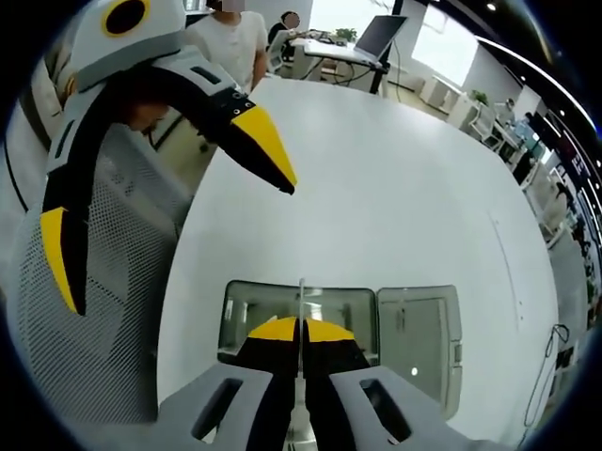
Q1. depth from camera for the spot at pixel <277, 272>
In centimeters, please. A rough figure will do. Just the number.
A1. 19

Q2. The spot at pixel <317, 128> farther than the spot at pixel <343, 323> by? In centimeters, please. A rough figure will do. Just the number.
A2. 17

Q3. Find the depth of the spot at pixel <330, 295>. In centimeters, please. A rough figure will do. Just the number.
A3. 15

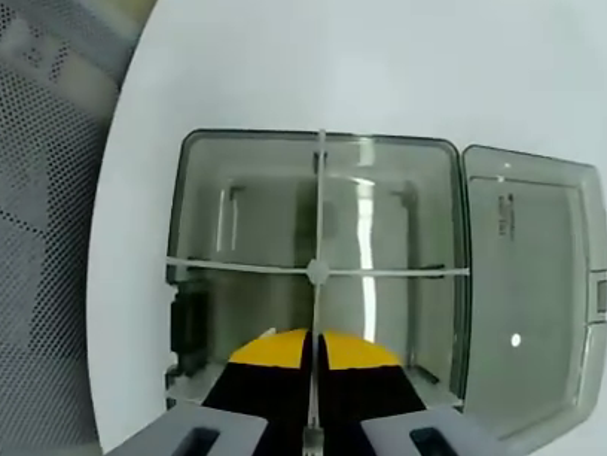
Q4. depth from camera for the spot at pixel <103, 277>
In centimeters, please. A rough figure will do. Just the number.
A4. 16

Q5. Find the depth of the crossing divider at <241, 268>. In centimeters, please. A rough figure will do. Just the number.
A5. 15

